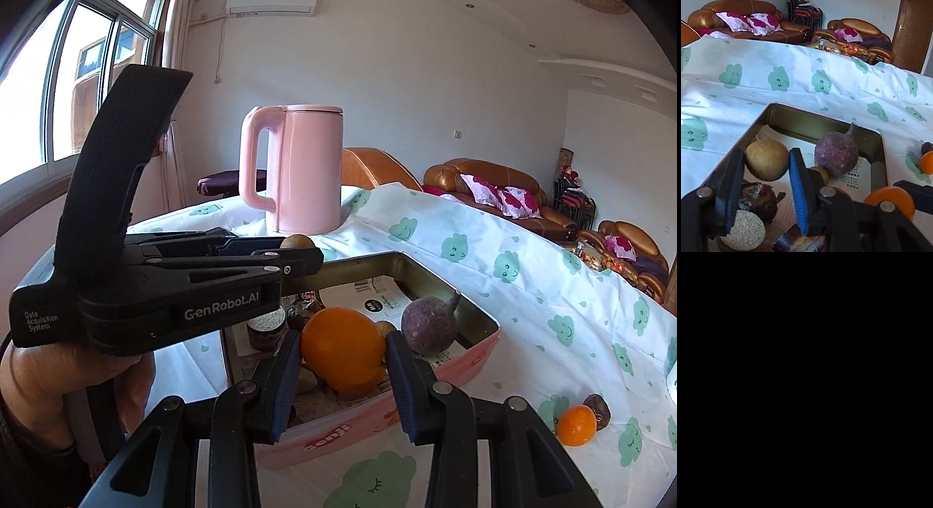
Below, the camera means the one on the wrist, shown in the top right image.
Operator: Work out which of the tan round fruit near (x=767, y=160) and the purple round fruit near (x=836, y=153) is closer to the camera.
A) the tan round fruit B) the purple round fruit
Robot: A
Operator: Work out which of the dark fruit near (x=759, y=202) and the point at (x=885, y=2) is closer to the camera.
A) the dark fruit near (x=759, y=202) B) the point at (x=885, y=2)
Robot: A
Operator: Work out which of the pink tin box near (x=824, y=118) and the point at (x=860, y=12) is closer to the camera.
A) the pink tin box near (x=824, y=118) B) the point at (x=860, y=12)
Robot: A
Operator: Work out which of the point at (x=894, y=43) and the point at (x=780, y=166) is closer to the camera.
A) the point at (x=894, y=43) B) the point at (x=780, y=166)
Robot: B
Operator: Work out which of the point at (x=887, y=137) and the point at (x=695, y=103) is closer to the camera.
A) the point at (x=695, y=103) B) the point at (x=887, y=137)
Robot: A
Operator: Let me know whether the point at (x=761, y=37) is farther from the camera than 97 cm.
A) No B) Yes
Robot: B
